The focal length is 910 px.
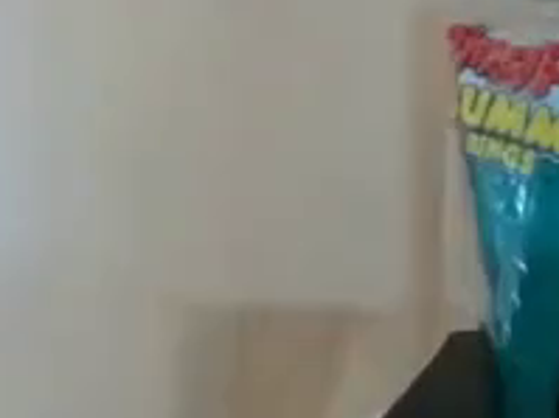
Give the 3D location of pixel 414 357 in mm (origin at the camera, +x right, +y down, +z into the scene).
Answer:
(21, 23, 141)

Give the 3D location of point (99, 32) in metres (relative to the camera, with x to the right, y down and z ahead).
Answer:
(-0.030, -0.031, 0.167)

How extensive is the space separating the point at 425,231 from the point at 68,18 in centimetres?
7.6

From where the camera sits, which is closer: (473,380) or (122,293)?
(473,380)

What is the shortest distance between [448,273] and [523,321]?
3.8 centimetres

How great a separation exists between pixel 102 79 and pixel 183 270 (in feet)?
0.121

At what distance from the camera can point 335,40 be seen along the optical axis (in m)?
0.148

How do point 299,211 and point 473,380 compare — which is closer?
point 473,380

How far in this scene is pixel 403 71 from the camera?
14.3cm

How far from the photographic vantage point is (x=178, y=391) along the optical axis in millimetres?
159

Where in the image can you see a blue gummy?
[537,183]

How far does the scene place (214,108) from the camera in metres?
0.157

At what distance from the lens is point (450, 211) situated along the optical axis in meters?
0.139

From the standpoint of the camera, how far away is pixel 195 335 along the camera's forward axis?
6.21 inches

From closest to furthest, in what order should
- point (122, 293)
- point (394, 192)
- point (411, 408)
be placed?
point (411, 408), point (394, 192), point (122, 293)

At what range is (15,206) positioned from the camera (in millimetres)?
174

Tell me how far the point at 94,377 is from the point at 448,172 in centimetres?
7.3

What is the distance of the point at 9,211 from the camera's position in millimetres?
174
